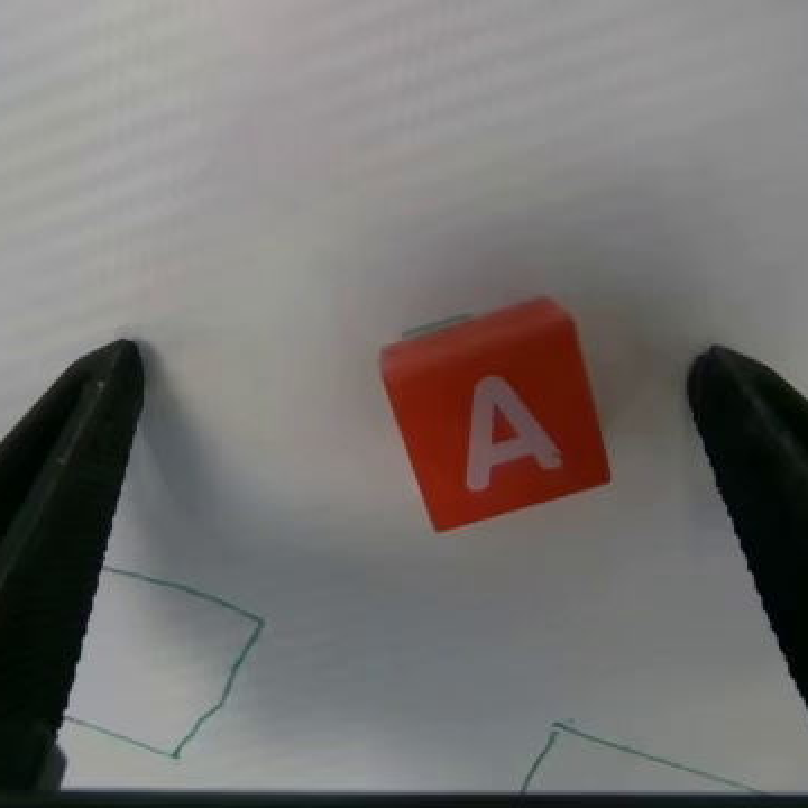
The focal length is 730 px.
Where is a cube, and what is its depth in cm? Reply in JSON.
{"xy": [497, 418], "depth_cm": 10.9}
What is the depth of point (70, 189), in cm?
11.4
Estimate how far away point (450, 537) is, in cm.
13.4
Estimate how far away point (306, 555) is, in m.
0.136
